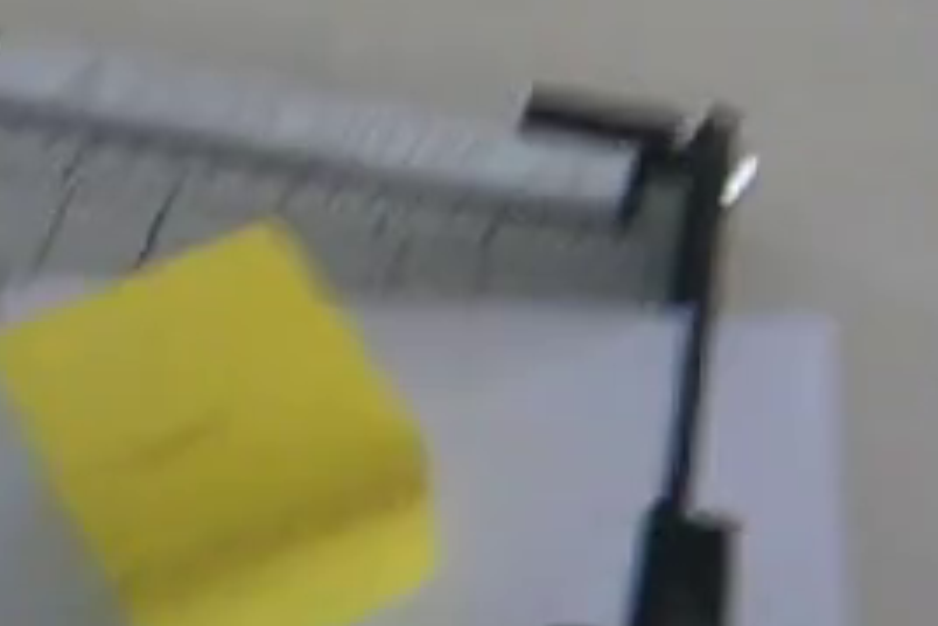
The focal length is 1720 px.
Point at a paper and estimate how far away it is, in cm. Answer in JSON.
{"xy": [540, 400], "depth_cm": 38.7}
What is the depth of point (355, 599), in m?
0.338
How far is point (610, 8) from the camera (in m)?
0.522
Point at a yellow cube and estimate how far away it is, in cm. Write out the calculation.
Pixel: (229, 449)
Edge pixels: (77, 528), (379, 367)
Apparent size = √((379 − 77)² + (528 − 367)²) = 342 px
Actual size ≈ 5.9 cm
Depth = focal length × actual size / apparent size = 1720 × 5.9 / 342 = 29.7 cm
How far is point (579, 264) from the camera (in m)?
0.413
